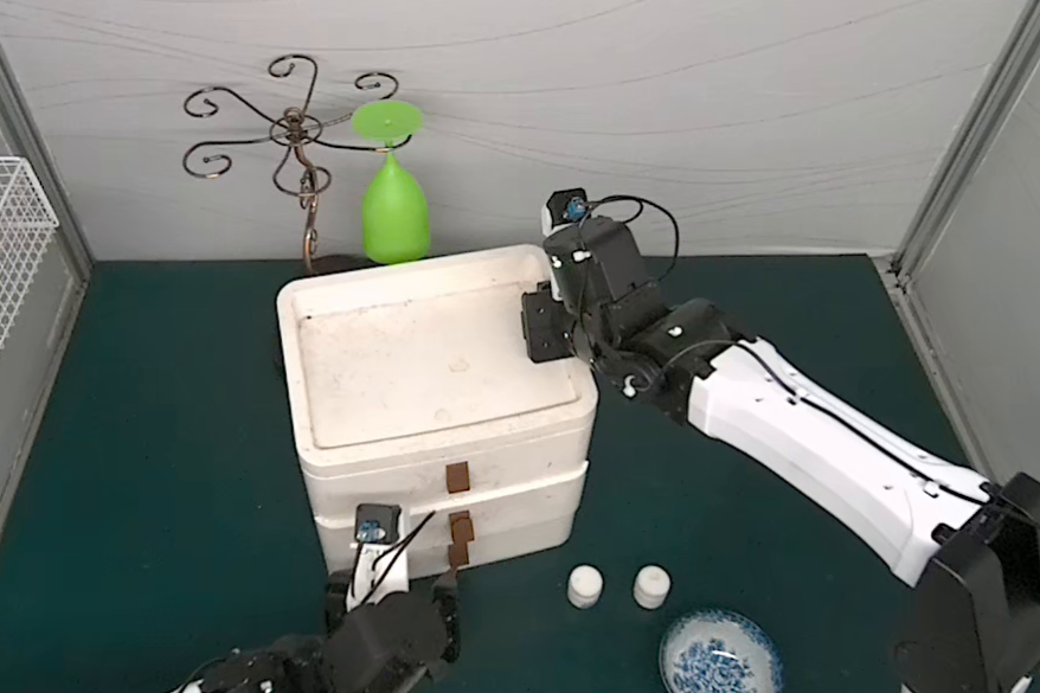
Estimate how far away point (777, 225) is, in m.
1.243
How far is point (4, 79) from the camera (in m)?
1.004
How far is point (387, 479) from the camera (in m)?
0.763
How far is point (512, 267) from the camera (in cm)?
87.5
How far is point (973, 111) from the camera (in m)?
1.083
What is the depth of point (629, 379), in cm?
61.7
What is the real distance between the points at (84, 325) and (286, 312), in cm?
50.5
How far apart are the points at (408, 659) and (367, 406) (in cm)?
26.3
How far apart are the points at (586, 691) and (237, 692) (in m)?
0.450
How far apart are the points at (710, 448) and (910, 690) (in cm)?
18.6
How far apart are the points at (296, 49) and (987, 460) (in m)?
0.988
